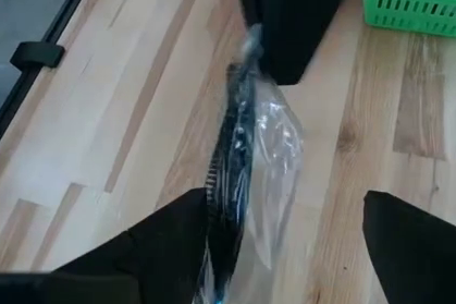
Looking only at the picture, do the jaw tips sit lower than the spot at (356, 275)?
No
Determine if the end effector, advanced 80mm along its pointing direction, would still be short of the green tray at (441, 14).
Yes
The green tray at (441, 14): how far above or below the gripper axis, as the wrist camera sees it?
Up 52mm
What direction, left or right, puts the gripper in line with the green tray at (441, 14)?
Right
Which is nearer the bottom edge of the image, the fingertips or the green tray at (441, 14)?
The fingertips
